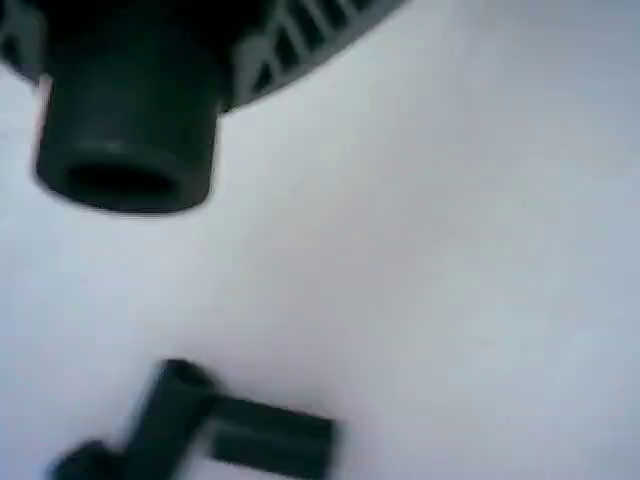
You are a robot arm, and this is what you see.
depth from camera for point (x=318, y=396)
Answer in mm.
261 mm
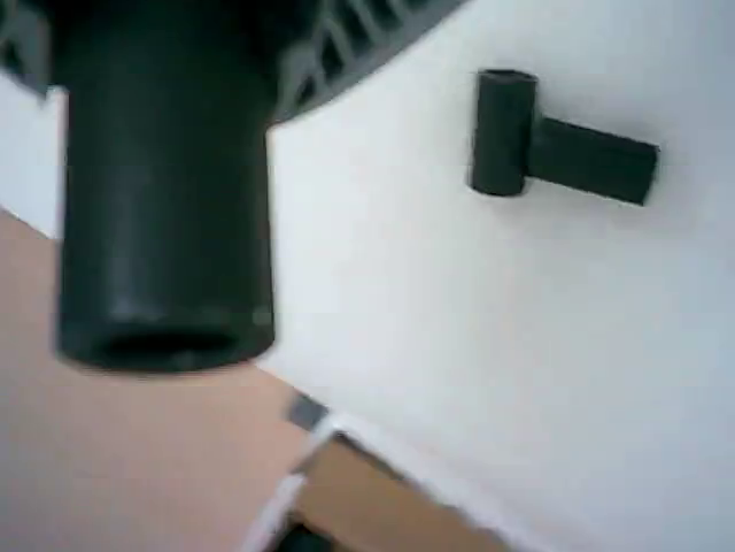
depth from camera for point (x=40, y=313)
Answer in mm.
317 mm
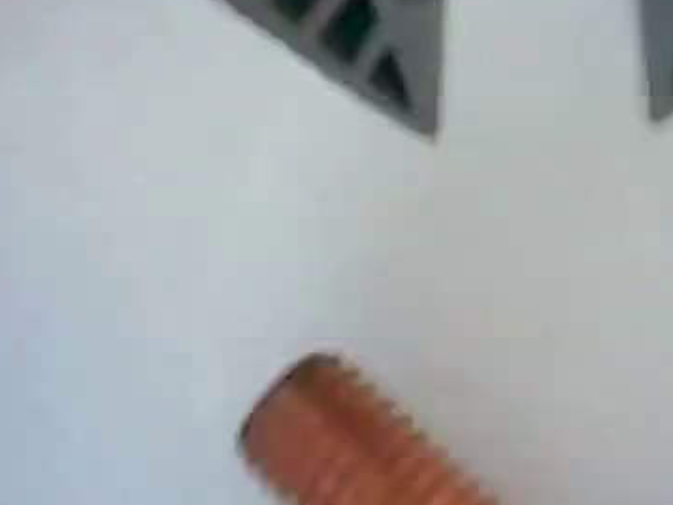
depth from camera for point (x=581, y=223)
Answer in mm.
134 mm
